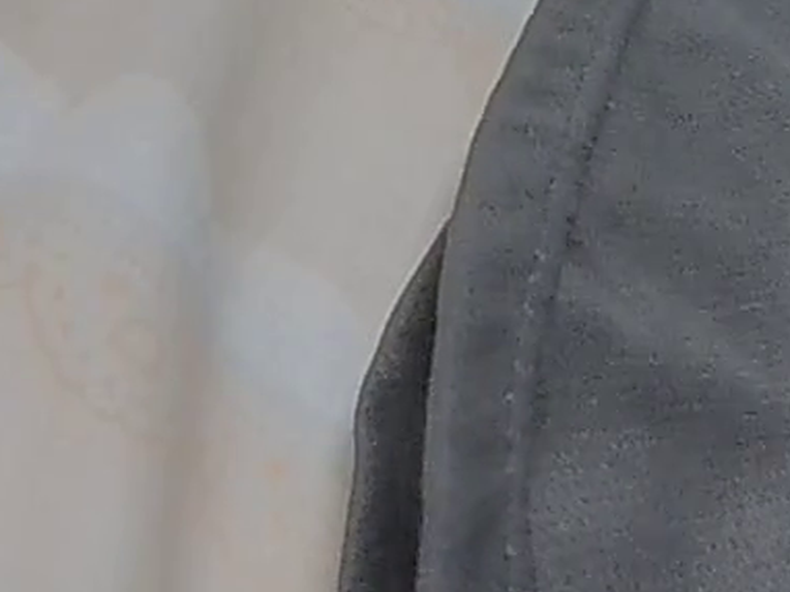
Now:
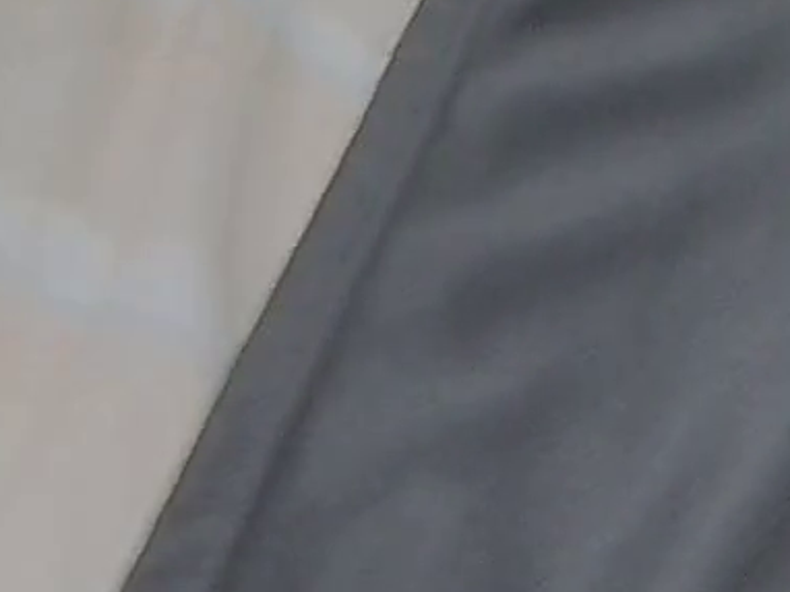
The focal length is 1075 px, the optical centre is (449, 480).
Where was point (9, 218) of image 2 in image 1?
out of view
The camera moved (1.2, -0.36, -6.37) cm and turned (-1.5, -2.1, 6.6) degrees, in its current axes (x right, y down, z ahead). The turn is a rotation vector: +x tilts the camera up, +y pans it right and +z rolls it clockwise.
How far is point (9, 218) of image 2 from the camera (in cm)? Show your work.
Match in image 1: out of view, so can't triangulate
Estimated depth ≈ 18.7 cm
